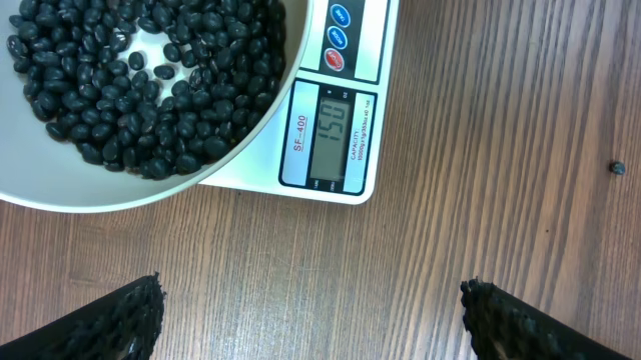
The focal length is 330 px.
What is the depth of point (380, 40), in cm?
20.8
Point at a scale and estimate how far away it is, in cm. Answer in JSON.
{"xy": [307, 159], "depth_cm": 20.3}
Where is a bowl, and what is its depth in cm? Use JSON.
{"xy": [50, 181], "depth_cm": 13.6}
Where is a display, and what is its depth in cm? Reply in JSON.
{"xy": [328, 161], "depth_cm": 20.5}
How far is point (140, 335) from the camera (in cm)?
8.4
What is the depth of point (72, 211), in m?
0.115
